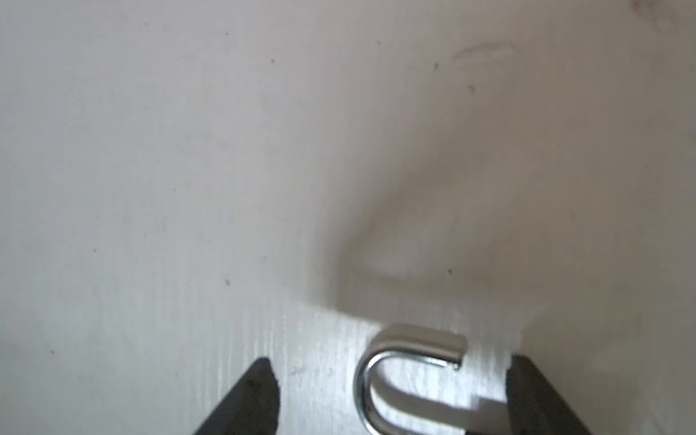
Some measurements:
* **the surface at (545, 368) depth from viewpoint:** 3.8 inches.
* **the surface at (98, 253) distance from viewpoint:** 6.2 inches.
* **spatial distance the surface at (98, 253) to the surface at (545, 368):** 6.0 inches.
